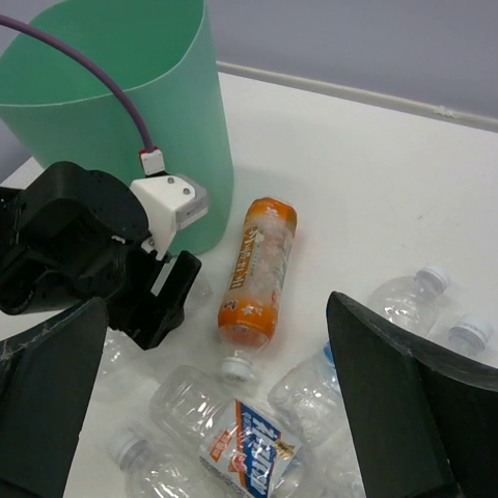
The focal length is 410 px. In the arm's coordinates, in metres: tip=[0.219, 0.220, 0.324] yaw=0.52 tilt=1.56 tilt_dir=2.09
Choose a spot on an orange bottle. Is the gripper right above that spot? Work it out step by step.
Orange bottle: at (250, 305)
Going straight down, the gripper lands at: (281, 459)
Offset right in the picture ≈ -0.018 m
Offset up in the picture ≈ 0.145 m
Picture right, in the arm's axes = (cos(yaw), sin(yaw)) = (cos(0.52), sin(0.52)) = (0.868, 0.497)
Picture up, in the arm's axes = (-sin(yaw), cos(yaw)) = (-0.497, 0.868)
Move = offset right × picture right + offset up × picture up = -0.018 × (0.868, 0.497) + 0.145 × (-0.497, 0.868) = (-0.088, 0.117) m
Goal = tip + move = (0.219, 0.220) + (-0.088, 0.117) = (0.131, 0.337) m
Length of the move = √((-0.088)² + 0.117²) = 0.146 m
Lined up (within 0.02 m)? 0.146 ≥ 0.02, so no
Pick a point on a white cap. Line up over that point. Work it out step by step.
White cap: at (437, 274)
Going straight down, the gripper lands at: (281, 459)
Offset right in the picture ≈ 0.176 m
Offset up in the picture ≈ 0.168 m
Picture right, in the arm's axes = (cos(yaw), sin(yaw)) = (cos(0.52), sin(0.52)) = (0.868, 0.497)
Picture up, in the arm's axes = (-sin(yaw), cos(yaw)) = (-0.497, 0.868)
Move = offset right × picture right + offset up × picture up = 0.176 × (0.868, 0.497) + 0.168 × (-0.497, 0.868) = (0.069, 0.233) m
Goal = tip + move = (0.219, 0.220) + (0.069, 0.233) = (0.288, 0.453) m
Length of the move = √(0.069² + 0.233²) = 0.243 m
Already lined up (within 0.02 m)? 0.243 ≥ 0.02, so no
